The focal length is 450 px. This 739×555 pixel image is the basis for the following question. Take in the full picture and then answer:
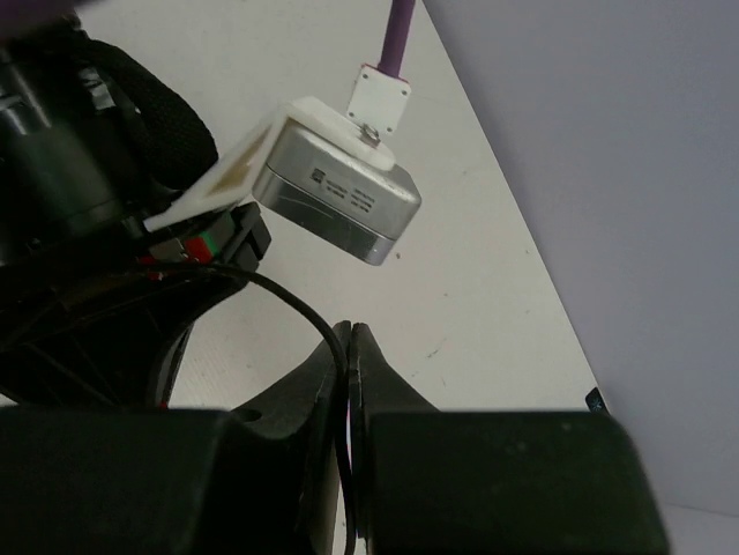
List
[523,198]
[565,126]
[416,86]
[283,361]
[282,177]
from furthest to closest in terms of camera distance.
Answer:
[523,198] > [416,86] > [565,126] > [283,361] > [282,177]

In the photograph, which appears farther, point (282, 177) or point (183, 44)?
point (183, 44)

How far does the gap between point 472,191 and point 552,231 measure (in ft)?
0.394

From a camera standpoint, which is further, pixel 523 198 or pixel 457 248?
pixel 523 198

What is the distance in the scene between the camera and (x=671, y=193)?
1.530 ft

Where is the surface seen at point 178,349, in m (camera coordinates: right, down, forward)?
(-0.077, 0.026, 0.182)

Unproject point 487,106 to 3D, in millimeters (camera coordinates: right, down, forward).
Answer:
(156, -235, 596)

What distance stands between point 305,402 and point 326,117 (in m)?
0.078

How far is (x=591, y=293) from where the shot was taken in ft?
1.896

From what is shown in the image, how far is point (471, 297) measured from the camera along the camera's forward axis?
1.755ft

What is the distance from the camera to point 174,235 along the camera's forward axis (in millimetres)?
124

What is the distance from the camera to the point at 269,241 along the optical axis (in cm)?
18.2

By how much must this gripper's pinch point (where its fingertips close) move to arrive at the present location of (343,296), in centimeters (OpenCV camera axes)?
(-2.0, -0.4, 30.2)

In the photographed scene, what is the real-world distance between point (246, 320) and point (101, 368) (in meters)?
0.235

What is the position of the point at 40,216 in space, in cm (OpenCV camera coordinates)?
(-9.2, -1.9, 12.5)

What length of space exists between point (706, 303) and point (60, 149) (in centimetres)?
57.4

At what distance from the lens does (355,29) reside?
536 mm

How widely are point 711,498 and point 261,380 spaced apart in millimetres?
574

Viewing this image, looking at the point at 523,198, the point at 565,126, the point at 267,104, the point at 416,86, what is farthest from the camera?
the point at 523,198

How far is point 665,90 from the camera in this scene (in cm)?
43.7

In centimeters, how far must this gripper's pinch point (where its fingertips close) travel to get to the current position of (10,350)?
11.7

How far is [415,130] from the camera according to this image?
0.547m

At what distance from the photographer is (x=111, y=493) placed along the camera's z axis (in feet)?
0.101

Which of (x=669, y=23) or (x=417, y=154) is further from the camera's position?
(x=417, y=154)

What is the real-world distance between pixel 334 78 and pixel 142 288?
439 millimetres

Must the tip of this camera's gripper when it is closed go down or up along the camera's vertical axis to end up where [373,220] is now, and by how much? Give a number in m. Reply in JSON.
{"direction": "up", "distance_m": 0.034}

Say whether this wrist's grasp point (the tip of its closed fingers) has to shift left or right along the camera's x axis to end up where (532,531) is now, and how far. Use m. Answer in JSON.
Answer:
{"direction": "right", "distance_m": 0.017}
